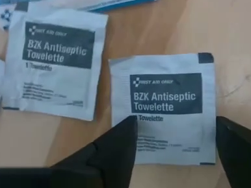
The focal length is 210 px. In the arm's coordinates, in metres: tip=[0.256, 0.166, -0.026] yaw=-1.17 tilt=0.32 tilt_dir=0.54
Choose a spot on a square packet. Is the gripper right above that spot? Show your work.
Square packet: pixel (166, 106)
Where the gripper would land: (176, 124)
Error right in the picture ≈ -0.006 m
Error up in the picture ≈ 0.010 m
Picture right, in the arm's axes = (cos(yaw), sin(yaw)) = (cos(-1.17), sin(-1.17)) = (0.390, -0.921)
Picture up, in the arm's axes = (-sin(yaw), cos(yaw)) = (0.921, 0.390)
Move = error right * picture right + error up * picture up = -0.006 * (0.390, -0.921) + 0.010 * (0.921, 0.390) = (0.007, 0.009) m
New position = tip + move = (0.256, 0.166) + (0.007, 0.009) = (0.263, 0.175) m
Distance to move = sqrt(0.007^2 + 0.009^2) = 0.011 m
Lined up (within 0.02 m)? 0.011 < 0.02, so yes
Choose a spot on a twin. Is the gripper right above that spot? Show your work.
Twin: pixel (54, 61)
Where the gripper would land: (176, 124)
Error right in the picture ≈ -0.058 m
Error up in the picture ≈ 0.031 m
Picture right, in the arm's axes = (cos(yaw), sin(yaw)) = (cos(-1.17), sin(-1.17)) = (0.390, -0.921)
Picture up, in the arm's axes = (-sin(yaw), cos(yaw)) = (0.921, 0.390)
Move = error right * picture right + error up * picture up = -0.058 * (0.390, -0.921) + 0.031 * (0.921, 0.390) = (0.006, 0.066) m
New position = tip + move = (0.256, 0.166) + (0.006, 0.066) = (0.262, 0.232) m
Distance to move = sqrt(0.006^2 + 0.066^2) = 0.066 m
Lined up (within 0.02 m)? 0.066 >= 0.02, so no
